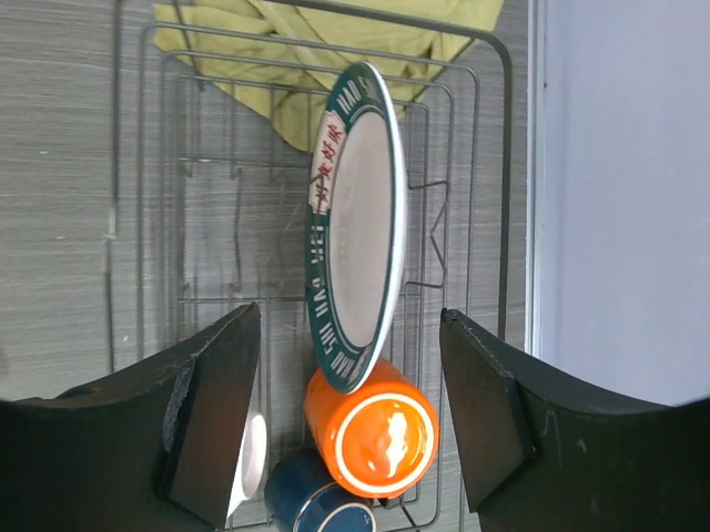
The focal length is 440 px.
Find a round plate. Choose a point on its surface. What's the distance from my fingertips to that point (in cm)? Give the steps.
Where the fingertips would meet: pixel (348, 318), depth ~ 14.9 cm
Round plate: pixel (341, 238), depth ~ 31.9 cm
Forward = object depth - fingertip depth = 31.9 - 14.9 = 17.0 cm
Right of the fingertips ~ -0.9 cm
Down from the fingertips ~ -3.8 cm
Straight-line distance = sqrt(forward**2 + right**2 + down**2) = sqrt(17.0**2 + (-0.9)**2 + (-3.8)**2) = 17.4 cm
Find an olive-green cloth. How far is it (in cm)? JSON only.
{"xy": [445, 49], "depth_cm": 36.1}
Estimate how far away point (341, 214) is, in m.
0.318
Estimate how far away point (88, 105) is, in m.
0.327
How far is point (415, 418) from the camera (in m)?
0.296
